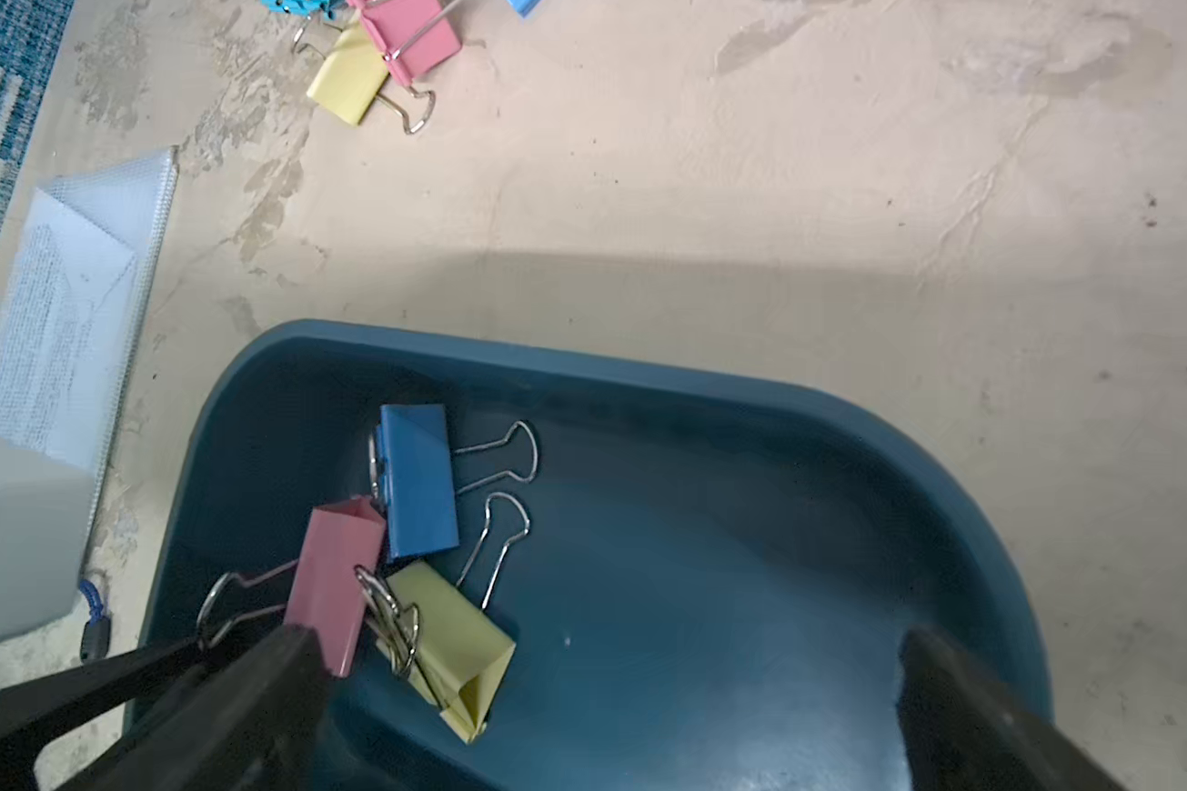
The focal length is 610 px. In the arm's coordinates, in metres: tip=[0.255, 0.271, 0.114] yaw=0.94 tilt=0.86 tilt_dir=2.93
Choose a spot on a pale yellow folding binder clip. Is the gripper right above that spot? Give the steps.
Pale yellow folding binder clip: pixel (446, 648)
Where the gripper would land: (756, 602)
Error right in the picture ≈ -0.101 m
Error up in the picture ≈ -0.018 m
Picture right, in the arm's axes = (cos(yaw), sin(yaw)) = (cos(0.94), sin(0.94)) = (0.590, 0.808)
Picture up, in the arm's axes = (-sin(yaw), cos(yaw)) = (-0.808, 0.590)
Move = error right · picture right + error up · picture up = -0.101 · (0.590, 0.808) + (-0.018) · (-0.808, 0.590) = (-0.045, -0.092) m
Target = tip + move = (0.255, 0.271) + (-0.045, -0.092) = (0.210, 0.179) m
Distance to move = √((-0.045)² + (-0.092)²) = 0.102 m
Lined up (within 0.02 m)? 0.102 ≥ 0.02, so no
